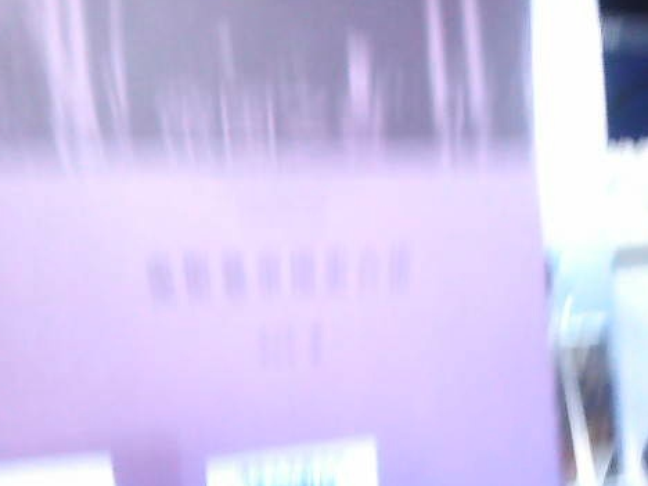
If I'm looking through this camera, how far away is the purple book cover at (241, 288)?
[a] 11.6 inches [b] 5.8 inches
b
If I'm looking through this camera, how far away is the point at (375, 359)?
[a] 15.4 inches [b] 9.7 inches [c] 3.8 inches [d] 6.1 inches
d
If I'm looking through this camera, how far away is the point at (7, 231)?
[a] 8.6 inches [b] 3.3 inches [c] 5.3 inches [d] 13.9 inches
c
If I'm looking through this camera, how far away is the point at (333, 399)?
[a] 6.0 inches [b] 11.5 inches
a
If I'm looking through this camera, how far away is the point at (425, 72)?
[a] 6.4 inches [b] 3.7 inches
a
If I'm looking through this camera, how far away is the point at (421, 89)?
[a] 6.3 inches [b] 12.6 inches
a
